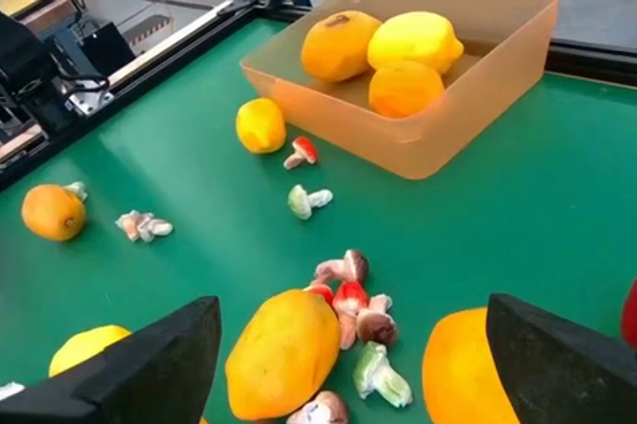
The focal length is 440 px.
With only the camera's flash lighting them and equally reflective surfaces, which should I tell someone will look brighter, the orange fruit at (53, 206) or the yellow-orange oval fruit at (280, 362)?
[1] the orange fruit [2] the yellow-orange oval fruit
[2] the yellow-orange oval fruit
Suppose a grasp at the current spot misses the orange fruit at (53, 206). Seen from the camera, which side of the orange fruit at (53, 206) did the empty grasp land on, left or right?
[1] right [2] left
[1] right
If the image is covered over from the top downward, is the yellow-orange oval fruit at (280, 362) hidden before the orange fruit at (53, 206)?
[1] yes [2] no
[2] no
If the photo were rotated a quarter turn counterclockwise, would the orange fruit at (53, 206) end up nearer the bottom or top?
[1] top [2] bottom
[2] bottom
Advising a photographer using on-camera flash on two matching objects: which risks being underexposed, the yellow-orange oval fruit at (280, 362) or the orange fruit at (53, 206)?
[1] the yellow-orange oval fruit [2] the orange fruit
[2] the orange fruit
